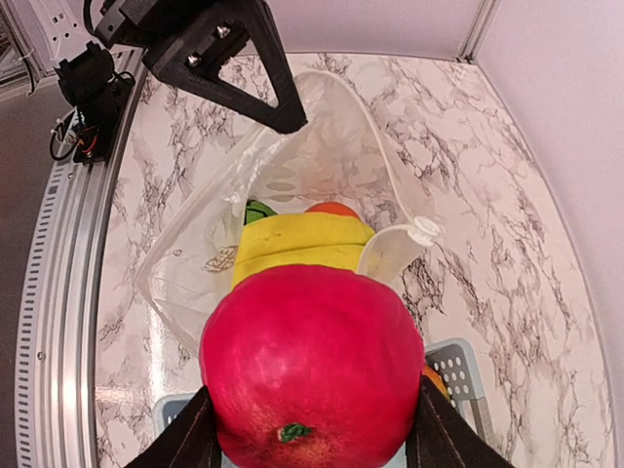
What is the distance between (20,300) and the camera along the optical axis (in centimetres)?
34.5

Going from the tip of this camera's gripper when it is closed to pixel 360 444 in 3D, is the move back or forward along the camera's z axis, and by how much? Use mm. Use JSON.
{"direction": "back", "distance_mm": 19}

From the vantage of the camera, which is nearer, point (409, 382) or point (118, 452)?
point (409, 382)

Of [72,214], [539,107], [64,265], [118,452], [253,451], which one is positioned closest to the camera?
[253,451]

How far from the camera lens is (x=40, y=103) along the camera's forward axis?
0.521 m

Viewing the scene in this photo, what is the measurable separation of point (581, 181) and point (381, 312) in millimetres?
569

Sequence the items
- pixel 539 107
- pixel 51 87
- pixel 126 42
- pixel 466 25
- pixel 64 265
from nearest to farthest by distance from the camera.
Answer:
pixel 126 42 < pixel 64 265 < pixel 539 107 < pixel 51 87 < pixel 466 25

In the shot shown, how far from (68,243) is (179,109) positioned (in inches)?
10.92

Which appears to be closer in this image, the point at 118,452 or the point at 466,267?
the point at 118,452

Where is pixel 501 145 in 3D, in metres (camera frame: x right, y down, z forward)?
(0.352, -0.153, 0.516)

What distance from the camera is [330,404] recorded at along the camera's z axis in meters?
0.072

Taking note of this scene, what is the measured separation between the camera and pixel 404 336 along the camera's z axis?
3.39 inches

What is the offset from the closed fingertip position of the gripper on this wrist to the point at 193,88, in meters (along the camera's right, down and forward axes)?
(-0.057, -0.125, 0.061)

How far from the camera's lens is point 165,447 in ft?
0.200

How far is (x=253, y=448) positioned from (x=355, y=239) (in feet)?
0.811

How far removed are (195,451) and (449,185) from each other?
1.578 feet

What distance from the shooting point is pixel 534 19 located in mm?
451

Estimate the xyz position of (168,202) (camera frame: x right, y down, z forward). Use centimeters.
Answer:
(-18.3, -3.9, 42.7)

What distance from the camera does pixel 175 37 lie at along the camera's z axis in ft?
0.454

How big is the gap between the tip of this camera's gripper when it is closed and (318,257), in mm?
196

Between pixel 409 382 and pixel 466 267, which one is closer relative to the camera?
pixel 409 382

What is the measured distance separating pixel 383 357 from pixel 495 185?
49.9 centimetres

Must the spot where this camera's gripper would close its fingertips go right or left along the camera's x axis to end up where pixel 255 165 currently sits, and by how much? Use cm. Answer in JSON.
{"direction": "left", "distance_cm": 2.8}

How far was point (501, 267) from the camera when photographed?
1.344ft

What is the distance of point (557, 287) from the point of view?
0.399 meters

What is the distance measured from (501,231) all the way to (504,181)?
0.099m

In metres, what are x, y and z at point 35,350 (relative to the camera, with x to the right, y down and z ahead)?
(-0.347, 0.154, 0.319)
